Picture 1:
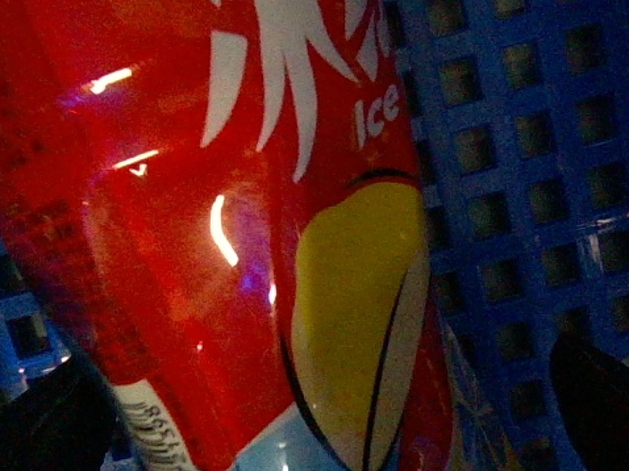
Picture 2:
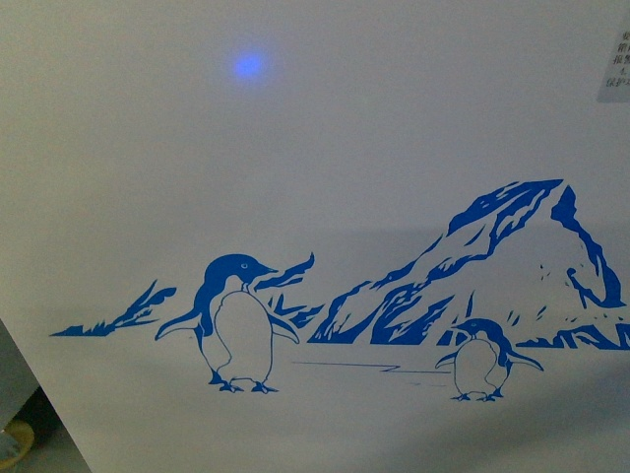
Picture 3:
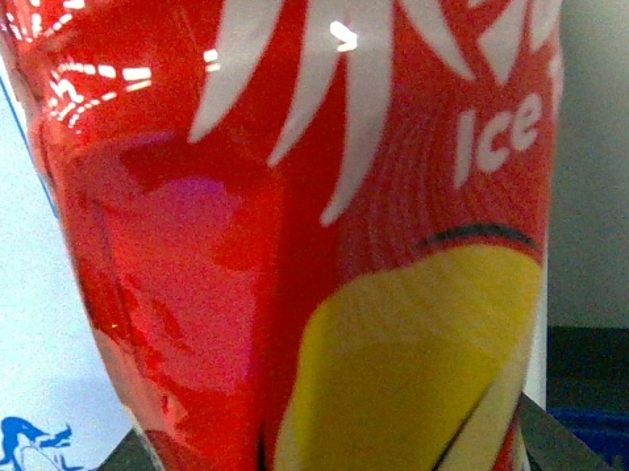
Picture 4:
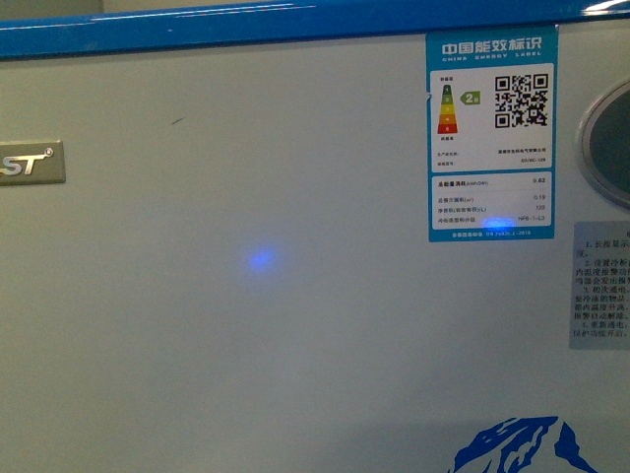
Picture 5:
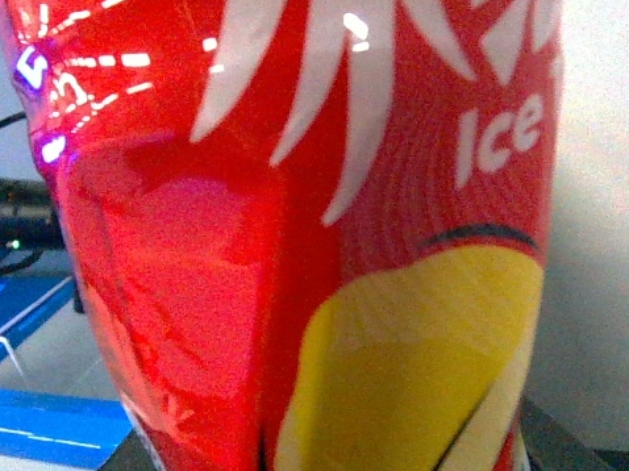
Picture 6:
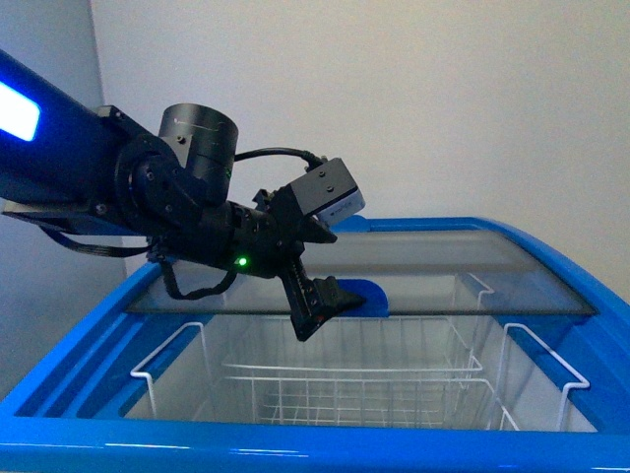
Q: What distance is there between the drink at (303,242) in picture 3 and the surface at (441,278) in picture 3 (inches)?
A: approx. 0.7 inches
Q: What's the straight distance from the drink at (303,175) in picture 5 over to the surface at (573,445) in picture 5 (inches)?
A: approx. 2.1 inches
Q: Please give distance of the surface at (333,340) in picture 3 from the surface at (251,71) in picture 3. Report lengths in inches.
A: approx. 1.3 inches
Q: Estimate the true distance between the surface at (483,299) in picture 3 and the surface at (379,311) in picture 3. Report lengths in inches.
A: approx. 0.5 inches
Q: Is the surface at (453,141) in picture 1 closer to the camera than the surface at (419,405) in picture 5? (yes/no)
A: no
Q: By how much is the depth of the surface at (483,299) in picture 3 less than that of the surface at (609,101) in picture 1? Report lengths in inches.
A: 2.0 inches
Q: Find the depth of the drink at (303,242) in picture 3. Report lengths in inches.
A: approx. 2.3 inches
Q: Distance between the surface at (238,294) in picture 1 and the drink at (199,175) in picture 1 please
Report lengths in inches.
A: approx. 0.5 inches
